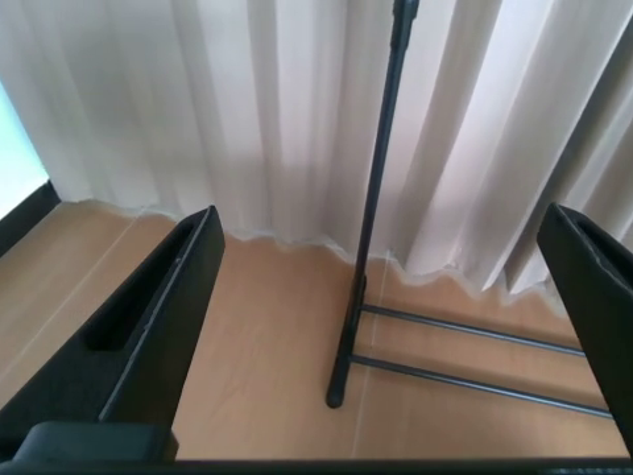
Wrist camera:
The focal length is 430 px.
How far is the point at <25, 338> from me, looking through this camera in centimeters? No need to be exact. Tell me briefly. That's 113 centimeters.
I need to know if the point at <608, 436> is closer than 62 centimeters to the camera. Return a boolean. false
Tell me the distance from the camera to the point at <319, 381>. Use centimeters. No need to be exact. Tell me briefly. It's 105 centimeters away.
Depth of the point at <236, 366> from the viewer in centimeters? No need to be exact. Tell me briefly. Roughly 108 centimeters from the viewpoint.
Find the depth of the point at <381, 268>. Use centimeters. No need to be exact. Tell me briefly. The point at <381, 268> sits about 132 centimeters away.
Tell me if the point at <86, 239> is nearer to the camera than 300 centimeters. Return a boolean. true
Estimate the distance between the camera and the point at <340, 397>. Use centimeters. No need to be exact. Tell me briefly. About 100 centimeters from the camera.
